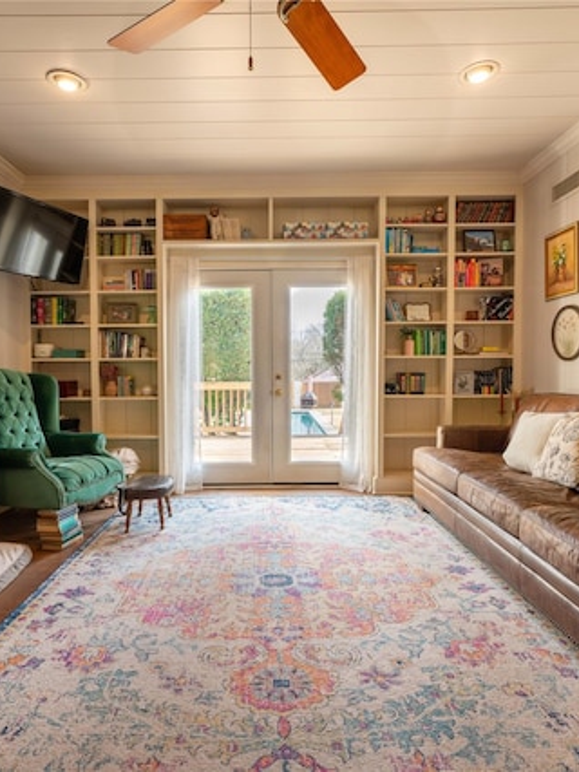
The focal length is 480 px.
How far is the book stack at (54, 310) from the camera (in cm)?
428.1
